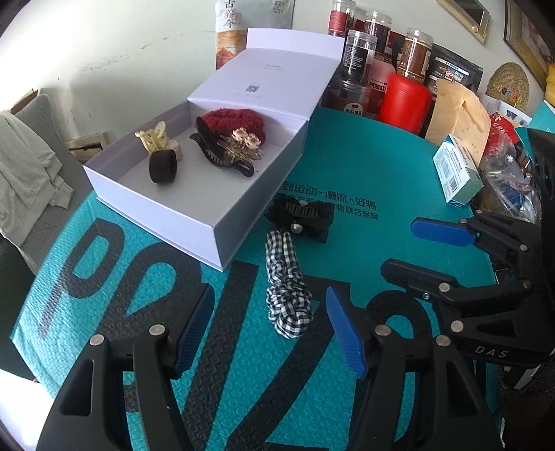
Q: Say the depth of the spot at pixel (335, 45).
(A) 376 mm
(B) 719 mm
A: (A)
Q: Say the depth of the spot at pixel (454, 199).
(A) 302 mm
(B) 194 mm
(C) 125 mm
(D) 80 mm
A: (A)
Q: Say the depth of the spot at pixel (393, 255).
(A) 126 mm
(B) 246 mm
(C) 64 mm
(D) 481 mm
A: (B)
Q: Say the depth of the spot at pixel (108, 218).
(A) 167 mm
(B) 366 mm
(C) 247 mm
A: (C)
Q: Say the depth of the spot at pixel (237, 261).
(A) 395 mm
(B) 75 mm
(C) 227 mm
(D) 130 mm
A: (C)
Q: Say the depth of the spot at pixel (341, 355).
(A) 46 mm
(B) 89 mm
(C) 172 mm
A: (C)
